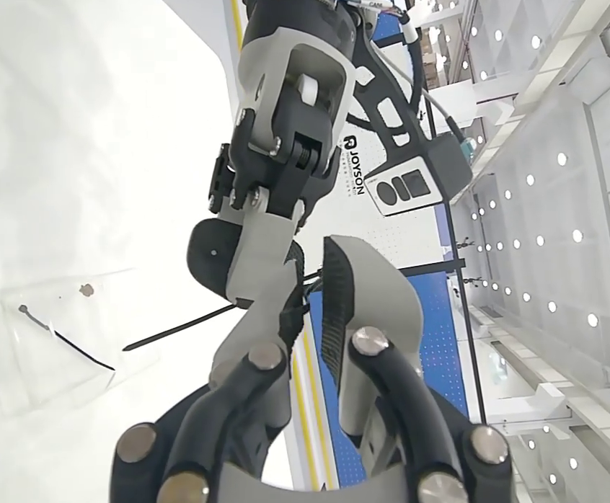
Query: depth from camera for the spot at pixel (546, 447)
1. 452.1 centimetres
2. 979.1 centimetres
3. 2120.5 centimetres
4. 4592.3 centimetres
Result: 1. 452.1 centimetres
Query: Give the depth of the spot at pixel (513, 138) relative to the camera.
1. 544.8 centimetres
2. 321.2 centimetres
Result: 1. 544.8 centimetres
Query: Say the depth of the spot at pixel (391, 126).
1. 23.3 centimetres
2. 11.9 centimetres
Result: 1. 23.3 centimetres
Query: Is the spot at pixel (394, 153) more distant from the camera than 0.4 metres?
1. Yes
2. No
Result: 2. No
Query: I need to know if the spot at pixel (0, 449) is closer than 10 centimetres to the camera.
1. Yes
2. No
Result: 2. No
